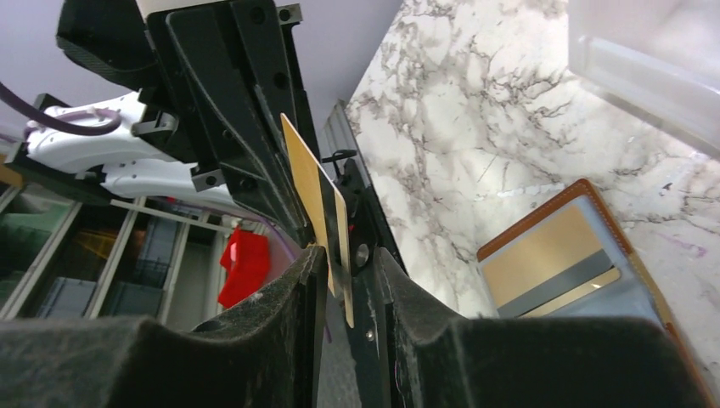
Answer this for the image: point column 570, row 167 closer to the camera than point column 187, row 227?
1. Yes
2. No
1. Yes
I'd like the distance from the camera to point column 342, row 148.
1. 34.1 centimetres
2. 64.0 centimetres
2. 64.0 centimetres
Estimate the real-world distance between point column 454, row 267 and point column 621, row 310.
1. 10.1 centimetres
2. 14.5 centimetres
2. 14.5 centimetres
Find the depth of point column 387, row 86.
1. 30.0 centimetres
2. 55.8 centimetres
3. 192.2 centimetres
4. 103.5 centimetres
2. 55.8 centimetres
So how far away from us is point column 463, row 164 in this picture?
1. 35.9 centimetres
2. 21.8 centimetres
1. 35.9 centimetres
